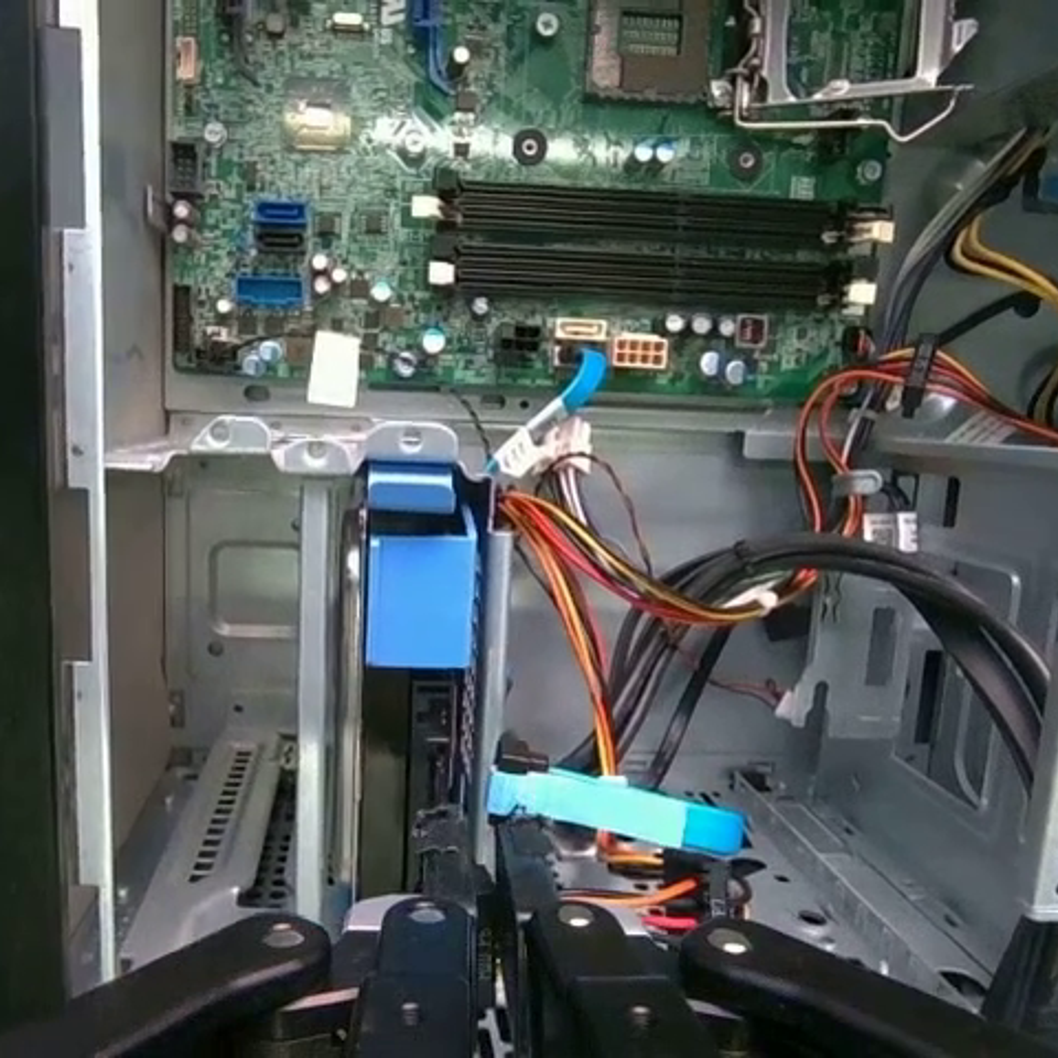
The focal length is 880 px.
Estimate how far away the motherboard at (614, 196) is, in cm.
30.7
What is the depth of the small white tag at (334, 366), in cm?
27.3
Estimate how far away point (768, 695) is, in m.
0.346
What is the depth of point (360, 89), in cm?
29.6
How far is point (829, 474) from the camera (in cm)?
32.5
